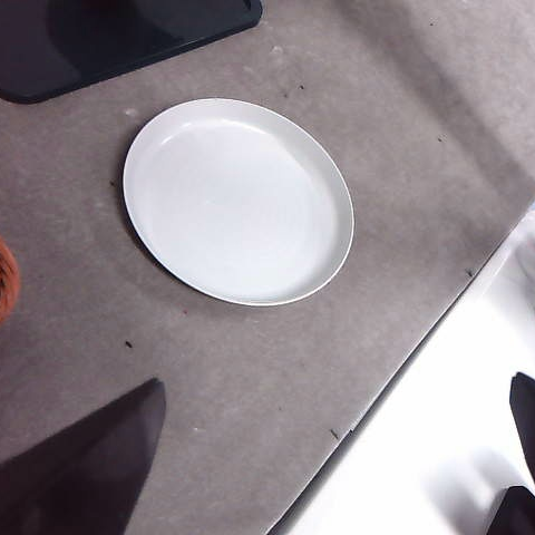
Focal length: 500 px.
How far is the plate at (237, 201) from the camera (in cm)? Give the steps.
True size ~ 18.8 cm
Edges: (139, 135), (339, 269)
Size in the image = sqrt((339 - 139)**2 + (269 - 135)**2) = 241 px
Depth = focal length * true size / size in the image = 500 * 18.8 / 241 = 39.0 cm
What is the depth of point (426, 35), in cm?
64.0
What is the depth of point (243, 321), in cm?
38.3
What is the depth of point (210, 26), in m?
0.476
